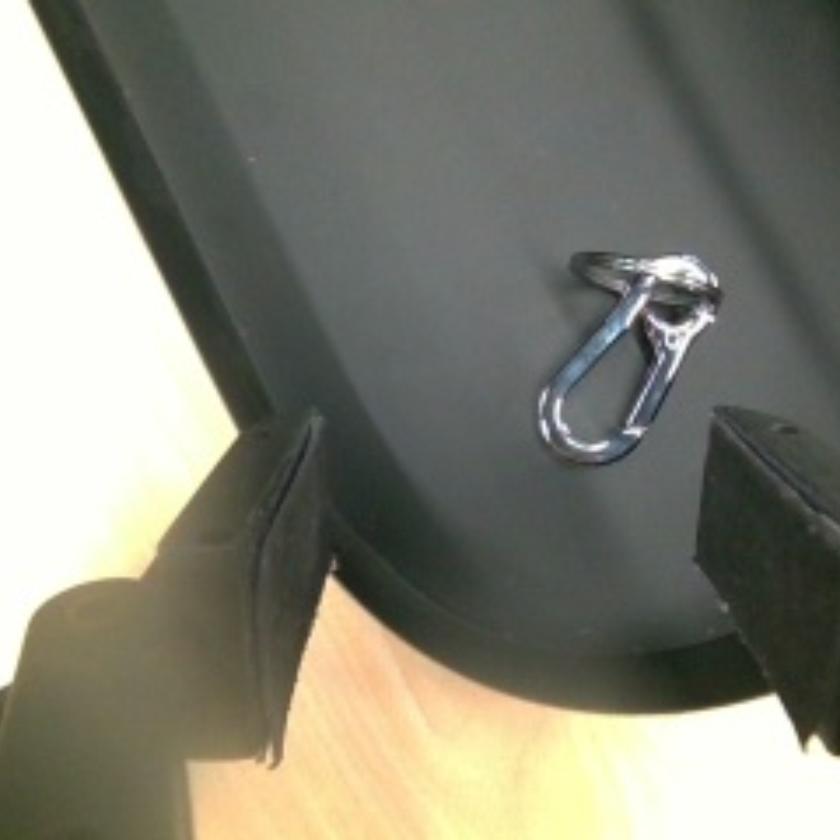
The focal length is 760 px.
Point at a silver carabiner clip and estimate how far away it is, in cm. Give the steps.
Pixel: (666, 288)
Edge pixels: (603, 465), (651, 260)
Apparent span = √((651 - 603)² + (465 - 260)²) = 211 px
True span ≈ 4.6 cm
Depth = focal length × true span / apparent span = 760 × 4.6 / 211 = 16.6 cm
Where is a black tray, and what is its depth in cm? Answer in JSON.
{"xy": [379, 155], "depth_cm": 16.4}
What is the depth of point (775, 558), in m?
0.084
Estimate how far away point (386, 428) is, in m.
0.166
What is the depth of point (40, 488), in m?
0.165
